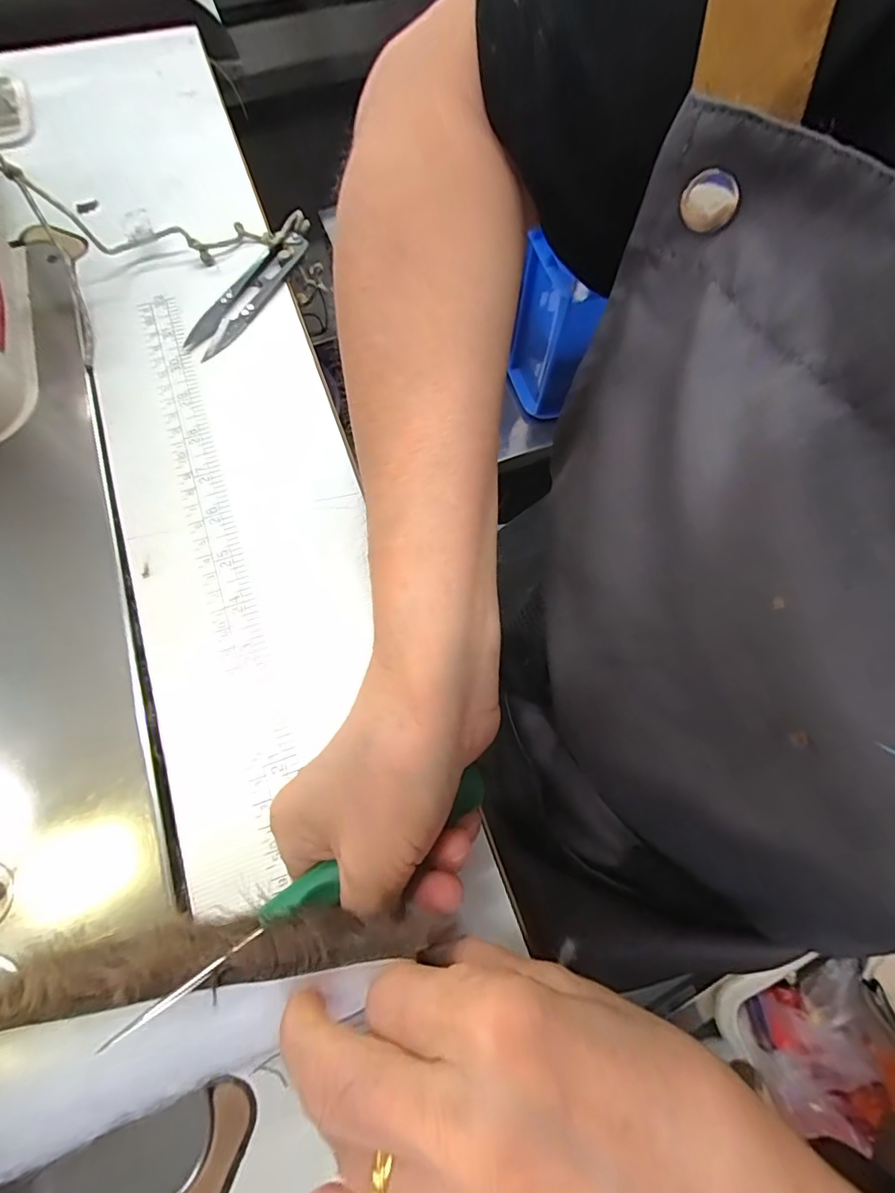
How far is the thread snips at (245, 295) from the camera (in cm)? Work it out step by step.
Edge pixels: (305, 229), (190, 352)
Physical size ≈ 10.0 cm
Apparent size = √((305 − 190)² + (352 − 229)²) = 168 px
Focal length ≈ 500 px
Distance = focal length × physical size / apparent size = 500 × 10.0 / 168 = 29.8 cm
